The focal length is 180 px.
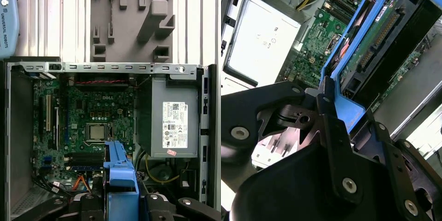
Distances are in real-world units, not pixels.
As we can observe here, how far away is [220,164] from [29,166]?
0.476m

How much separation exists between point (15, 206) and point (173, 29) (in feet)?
1.641

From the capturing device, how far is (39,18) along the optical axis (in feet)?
1.489

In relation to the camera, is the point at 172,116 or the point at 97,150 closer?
the point at 172,116

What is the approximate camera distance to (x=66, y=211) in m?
0.101

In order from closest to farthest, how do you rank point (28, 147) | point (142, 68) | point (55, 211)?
point (55, 211) < point (142, 68) < point (28, 147)

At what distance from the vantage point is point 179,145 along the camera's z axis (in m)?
0.307

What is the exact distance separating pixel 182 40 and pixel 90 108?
0.292 metres

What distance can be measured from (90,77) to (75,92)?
150mm

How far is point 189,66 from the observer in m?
0.295

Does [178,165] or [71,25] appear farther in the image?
[71,25]

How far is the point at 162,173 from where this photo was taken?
45.4 cm

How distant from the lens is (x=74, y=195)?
378mm

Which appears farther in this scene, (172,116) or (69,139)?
(69,139)

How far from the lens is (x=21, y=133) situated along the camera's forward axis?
0.353m

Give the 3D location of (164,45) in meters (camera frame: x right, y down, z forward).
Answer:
(0.134, -0.163, 0.459)

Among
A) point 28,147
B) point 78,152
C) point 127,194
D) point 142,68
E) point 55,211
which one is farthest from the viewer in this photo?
point 78,152

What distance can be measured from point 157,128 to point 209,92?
10.2 cm

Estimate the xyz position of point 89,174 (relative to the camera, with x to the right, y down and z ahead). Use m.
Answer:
(-0.049, 0.153, 0.430)

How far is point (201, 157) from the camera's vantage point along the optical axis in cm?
29.8

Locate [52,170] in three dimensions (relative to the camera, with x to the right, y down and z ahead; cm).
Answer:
(-14.0, 14.6, 43.6)

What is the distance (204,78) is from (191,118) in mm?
69

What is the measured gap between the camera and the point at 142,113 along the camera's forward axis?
38.6 cm
